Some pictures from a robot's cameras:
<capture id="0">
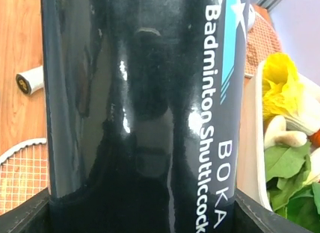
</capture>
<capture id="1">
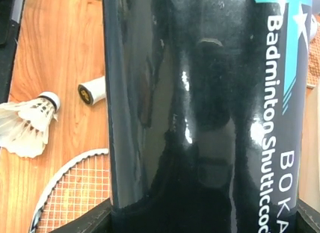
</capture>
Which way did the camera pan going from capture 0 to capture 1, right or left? left
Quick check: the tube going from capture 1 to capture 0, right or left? left
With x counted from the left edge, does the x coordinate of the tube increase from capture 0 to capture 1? yes
